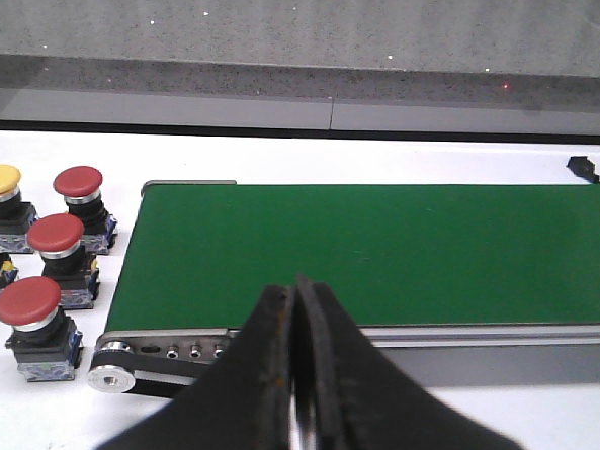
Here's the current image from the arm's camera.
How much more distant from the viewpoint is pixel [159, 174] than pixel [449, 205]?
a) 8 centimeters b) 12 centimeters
b
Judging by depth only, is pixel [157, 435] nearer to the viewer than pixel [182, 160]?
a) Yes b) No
a
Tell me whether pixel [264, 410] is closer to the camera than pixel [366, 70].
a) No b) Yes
b
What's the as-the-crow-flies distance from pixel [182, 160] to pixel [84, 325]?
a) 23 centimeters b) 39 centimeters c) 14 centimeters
a
